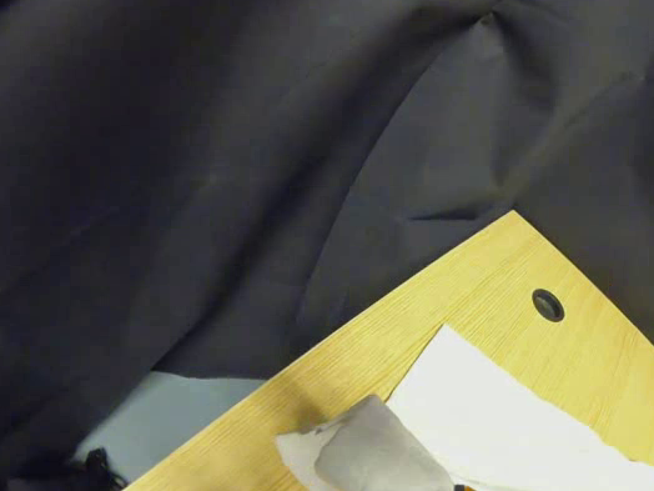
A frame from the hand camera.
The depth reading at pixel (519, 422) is 326 millimetres.
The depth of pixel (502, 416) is 328 millimetres.
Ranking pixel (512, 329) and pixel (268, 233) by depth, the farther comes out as pixel (268, 233).
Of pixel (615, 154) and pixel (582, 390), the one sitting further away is pixel (615, 154).
